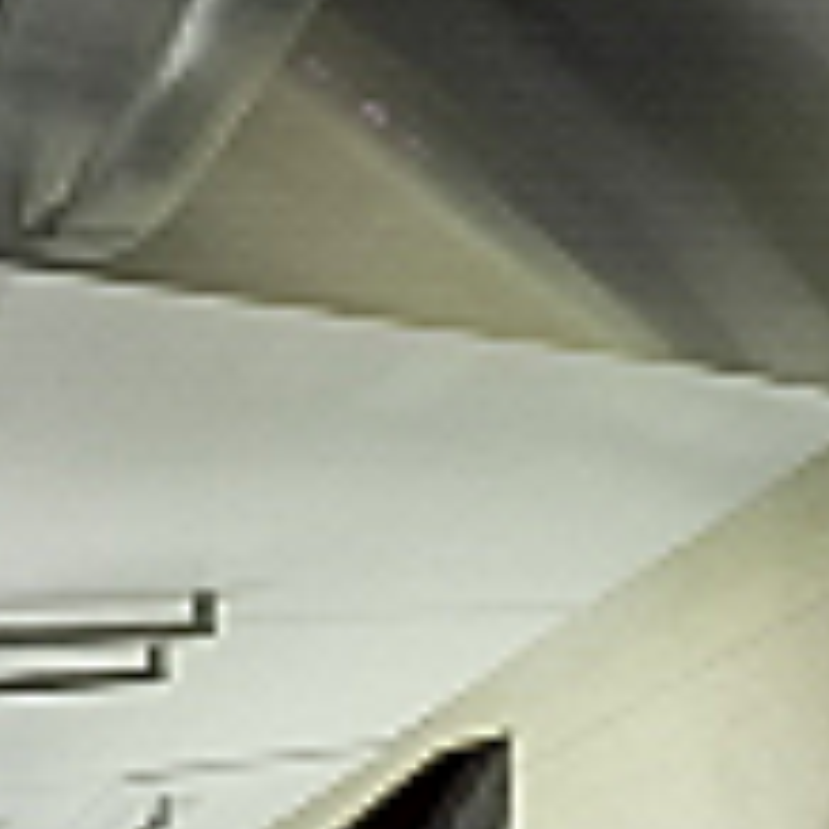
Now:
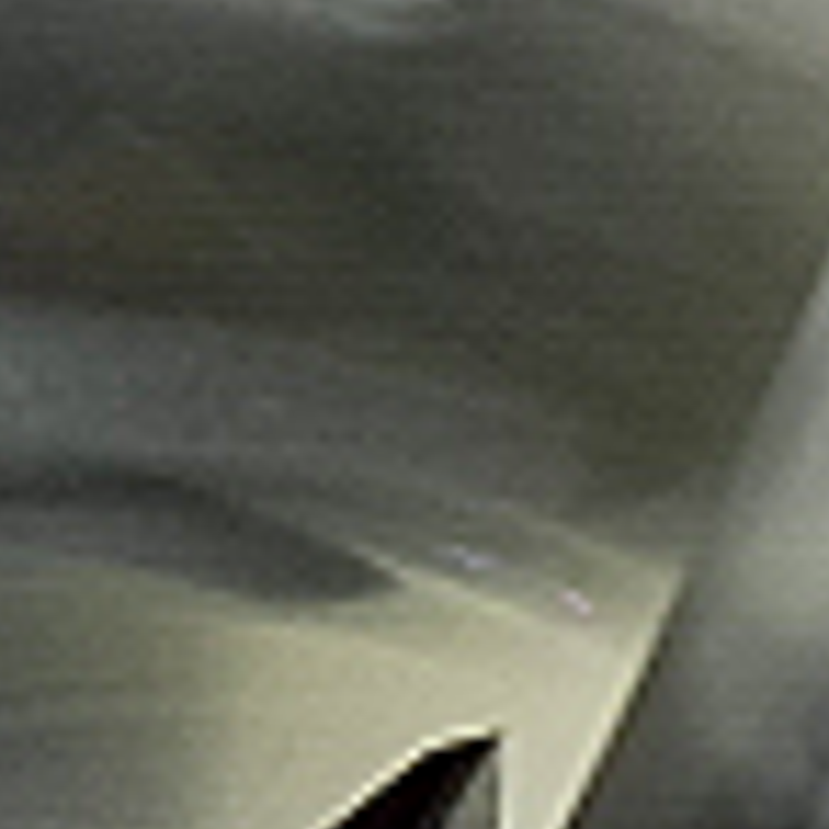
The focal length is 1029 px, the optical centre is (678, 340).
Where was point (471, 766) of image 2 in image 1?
on the gripper
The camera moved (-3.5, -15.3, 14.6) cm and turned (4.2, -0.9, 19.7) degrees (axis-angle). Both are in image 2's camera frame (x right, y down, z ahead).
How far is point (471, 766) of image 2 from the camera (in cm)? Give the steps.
Match in image 1: it moves with the camera, so can't triangulate
Estimated depth ~ 11.8 cm
